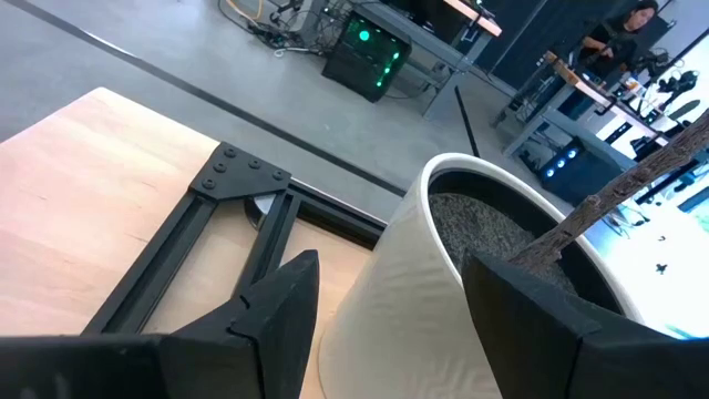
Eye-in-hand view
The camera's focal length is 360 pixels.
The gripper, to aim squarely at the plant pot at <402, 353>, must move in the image down.
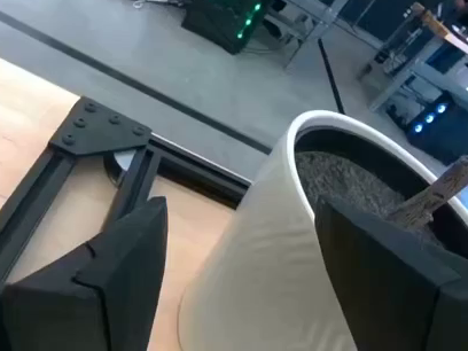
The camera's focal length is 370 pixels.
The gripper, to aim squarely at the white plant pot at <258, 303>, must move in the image down.
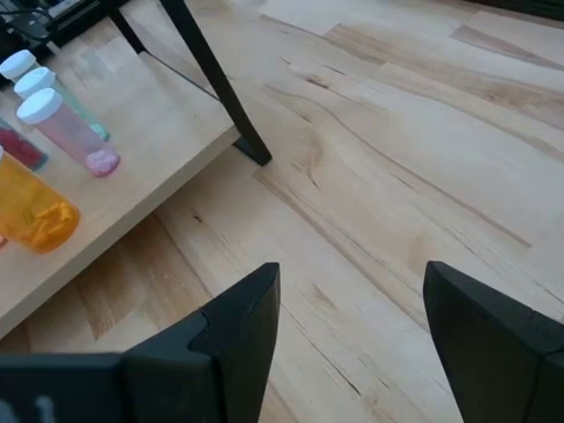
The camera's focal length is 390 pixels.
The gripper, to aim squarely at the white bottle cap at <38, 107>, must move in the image up.
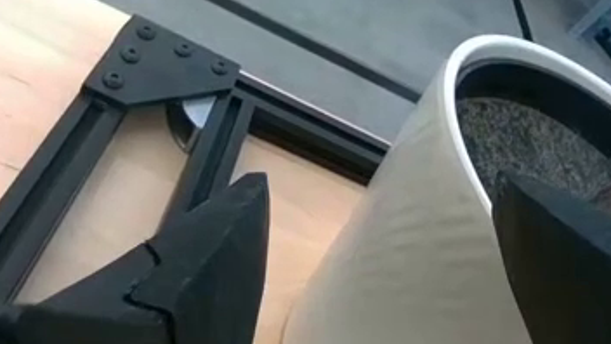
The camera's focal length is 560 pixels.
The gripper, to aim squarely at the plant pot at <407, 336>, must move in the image down.
